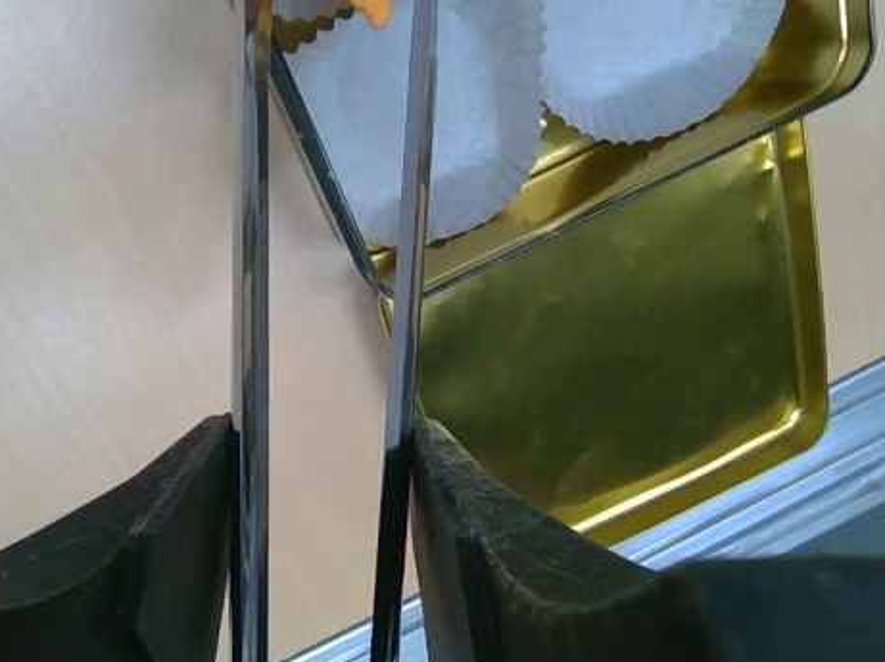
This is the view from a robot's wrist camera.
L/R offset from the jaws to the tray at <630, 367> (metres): 0.125 right
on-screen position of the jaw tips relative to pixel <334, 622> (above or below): above
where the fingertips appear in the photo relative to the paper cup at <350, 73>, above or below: below
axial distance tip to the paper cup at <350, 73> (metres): 0.125
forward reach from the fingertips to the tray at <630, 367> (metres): 0.114
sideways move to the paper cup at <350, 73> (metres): 0.006 right
